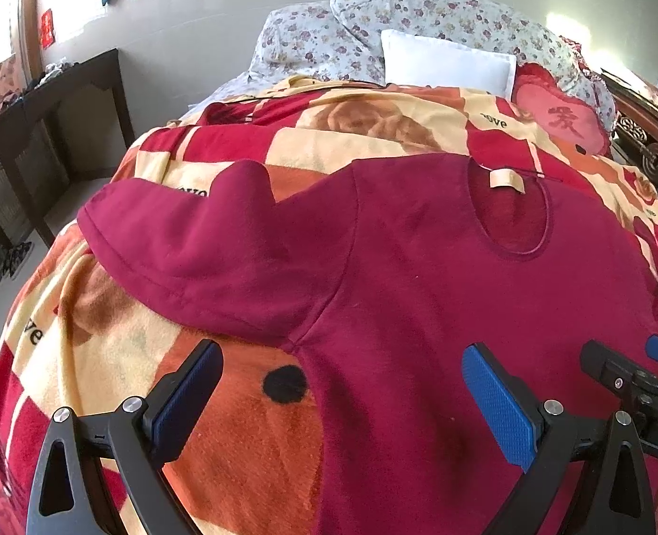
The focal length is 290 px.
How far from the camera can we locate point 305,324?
0.18m

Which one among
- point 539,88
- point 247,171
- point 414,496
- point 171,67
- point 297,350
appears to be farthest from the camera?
point 171,67

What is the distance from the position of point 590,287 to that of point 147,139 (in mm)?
562

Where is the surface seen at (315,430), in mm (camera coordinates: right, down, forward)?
(-9, 101, 160)

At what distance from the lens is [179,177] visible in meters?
0.30

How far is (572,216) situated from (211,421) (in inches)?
14.77

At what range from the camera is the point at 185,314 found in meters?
0.18

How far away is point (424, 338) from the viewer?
190 mm

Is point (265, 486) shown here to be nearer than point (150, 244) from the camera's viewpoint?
Yes

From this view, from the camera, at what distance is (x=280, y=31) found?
2.222ft

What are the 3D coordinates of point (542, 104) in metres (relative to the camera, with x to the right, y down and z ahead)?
(0.641, -0.498, 0.599)

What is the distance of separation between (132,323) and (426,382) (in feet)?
0.72

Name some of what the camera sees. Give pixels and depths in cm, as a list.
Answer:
- shirt (440, 288): 21.7 cm

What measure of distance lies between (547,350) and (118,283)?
0.35 metres

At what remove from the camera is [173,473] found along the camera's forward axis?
0.433 ft

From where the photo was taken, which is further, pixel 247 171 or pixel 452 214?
pixel 452 214

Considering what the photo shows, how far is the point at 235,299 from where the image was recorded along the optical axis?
0.18 meters

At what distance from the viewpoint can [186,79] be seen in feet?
3.56
